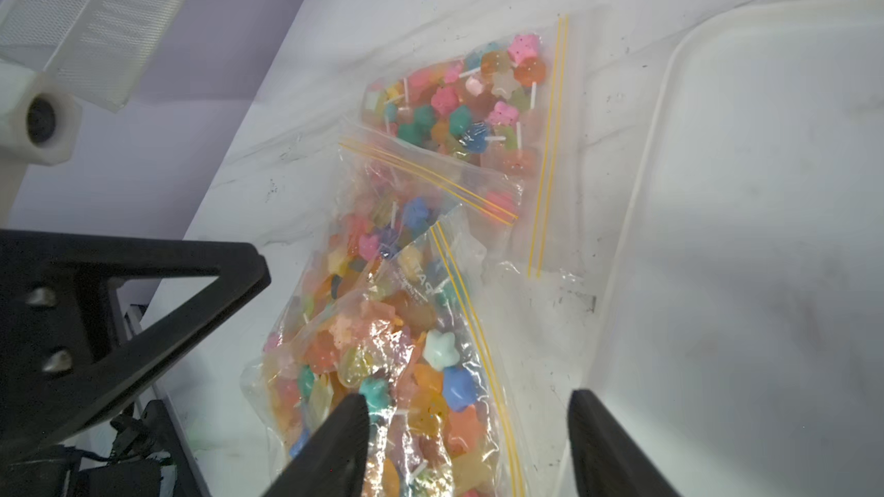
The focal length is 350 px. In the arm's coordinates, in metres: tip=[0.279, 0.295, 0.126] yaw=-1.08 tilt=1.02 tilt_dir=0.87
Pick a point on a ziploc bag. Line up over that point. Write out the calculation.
Ziploc bag: at (396, 345)
Where the gripper would land: (570, 402)
Error right in the picture ≈ -0.102 m
Error up in the picture ≈ 0.028 m
Picture right, in the arm's axes = (cos(yaw), sin(yaw)) = (cos(-1.08), sin(-1.08)) = (0.471, -0.882)
Picture up, in the arm's axes = (-sin(yaw), cos(yaw)) = (0.882, 0.471)
Move = error right * picture right + error up * picture up = -0.102 * (0.471, -0.882) + 0.028 * (0.882, 0.471) = (-0.023, 0.103) m
Target = tip + move = (0.279, 0.295) + (-0.023, 0.103) = (0.256, 0.398) m
Distance to move = sqrt((-0.023)^2 + 0.103^2) = 0.106 m
Lined up before moving (within 0.02 m)? 0.106 >= 0.02, so no
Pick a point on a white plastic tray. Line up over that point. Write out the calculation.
White plastic tray: at (778, 371)
Where the gripper would land: (570, 402)
Error right in the picture ≈ 0.087 m
Error up in the picture ≈ 0.012 m
Picture right, in the arm's axes = (cos(yaw), sin(yaw)) = (cos(-1.08), sin(-1.08)) = (0.471, -0.882)
Picture up, in the arm's axes = (-sin(yaw), cos(yaw)) = (0.882, 0.471)
Move = error right * picture right + error up * picture up = 0.087 * (0.471, -0.882) + 0.012 * (0.882, 0.471) = (0.052, -0.071) m
Target = tip + move = (0.279, 0.295) + (0.052, -0.071) = (0.331, 0.224) m
Distance to move = sqrt(0.052^2 + (-0.071)^2) = 0.088 m
Lined up before moving (within 0.02 m)? 0.088 >= 0.02, so no
